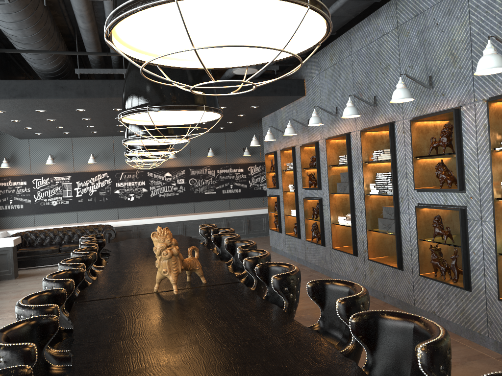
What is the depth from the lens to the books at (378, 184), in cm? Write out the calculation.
Edge pixels: (369, 184), (387, 183)
True span across the line of sight ≈ 24.3 cm
Span in the image = √((387 - 369)² + (184 - 183)²) = 18 px
Focal length ≈ 430 px
Depth = focal length · true span / span in the image = 430 · 24.3 / 18 = 580.5 cm
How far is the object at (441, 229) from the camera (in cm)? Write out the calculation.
Edge pixels: (435, 216), (453, 245)
True span across the line of sight ≈ 36.6 cm
Span in the image = √((453 - 435)² + (245 - 216)²) = 34 px
Depth = focal length · true span / span in the image = 430 · 36.6 / 34 = 462.9 cm
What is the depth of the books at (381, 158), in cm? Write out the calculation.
Edge pixels: (372, 158), (390, 157)
True span across the line of sight ≈ 25.1 cm
Span in the image = √((390 - 372)² + (158 - 157)²) = 18 px
Depth = focal length · true span / span in the image = 430 · 25.1 / 18 = 599.6 cm
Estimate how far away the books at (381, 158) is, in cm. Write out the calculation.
Edge pixels: (372, 158), (390, 158)
True span across the line of sight ≈ 24.4 cm
Span in the image = 390 - 372 = 18 px
Depth = focal length · true span / span in the image = 430 · 24.4 / 18 = 582.9 cm
